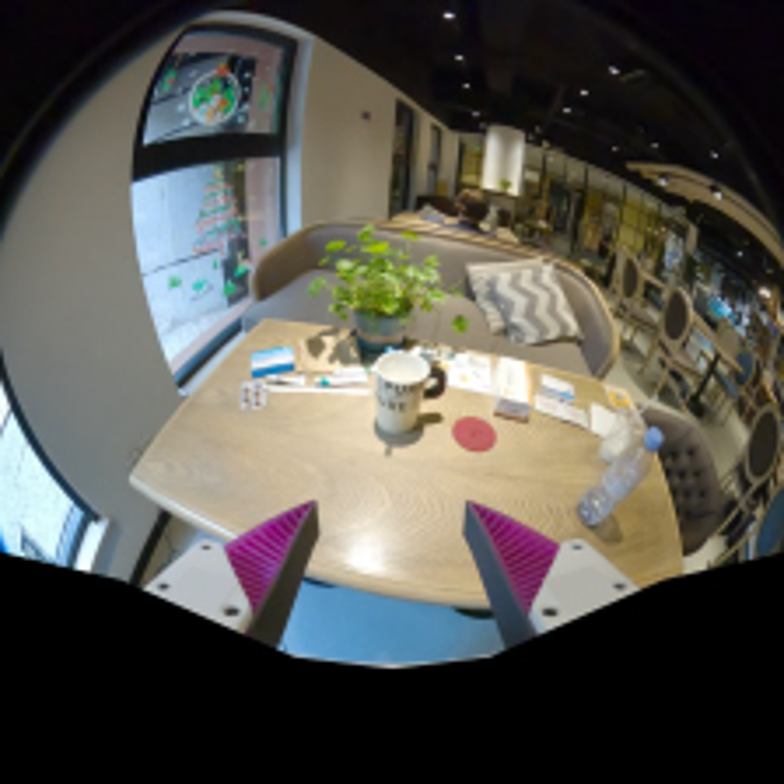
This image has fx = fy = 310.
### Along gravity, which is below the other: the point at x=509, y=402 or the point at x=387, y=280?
the point at x=509, y=402

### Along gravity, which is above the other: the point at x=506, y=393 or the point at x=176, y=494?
the point at x=506, y=393

